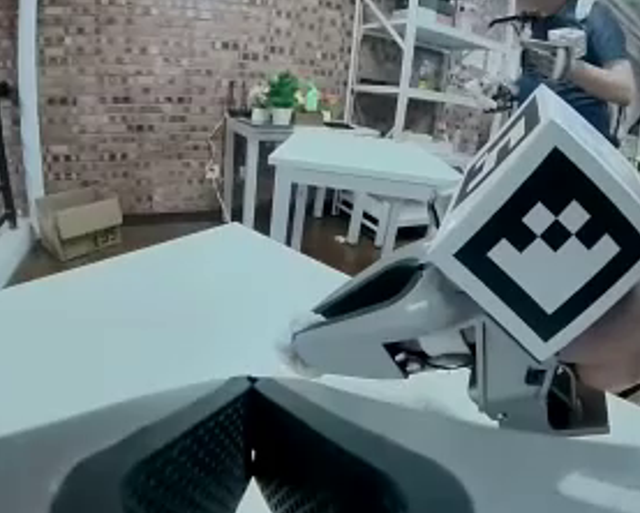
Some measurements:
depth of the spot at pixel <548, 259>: 11.8 cm.
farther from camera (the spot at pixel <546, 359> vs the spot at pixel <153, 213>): The spot at pixel <153, 213>.
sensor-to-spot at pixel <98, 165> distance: 191.6 cm.
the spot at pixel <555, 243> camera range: 11.5 cm.
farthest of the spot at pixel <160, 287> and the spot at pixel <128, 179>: The spot at pixel <128, 179>.
